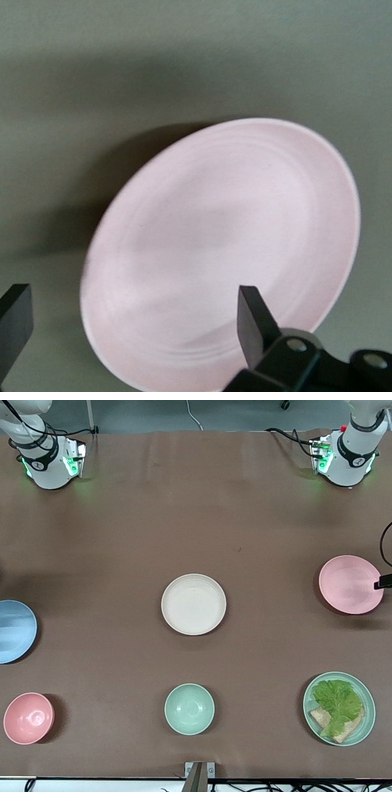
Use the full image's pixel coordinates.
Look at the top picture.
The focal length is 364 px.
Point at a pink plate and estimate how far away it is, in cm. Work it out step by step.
Position in the image: (229, 242)
Edges: (87, 336), (349, 170)
Size in pixels = √((349 - 87)² + (336 - 170)²) = 310 px
True size ≈ 19.7 cm
Depth = focal length × true size / size in pixels = 364 × 19.7 / 310 = 23.1 cm
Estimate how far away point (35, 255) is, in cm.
21.5
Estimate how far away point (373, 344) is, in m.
0.35
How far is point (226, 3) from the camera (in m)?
0.21
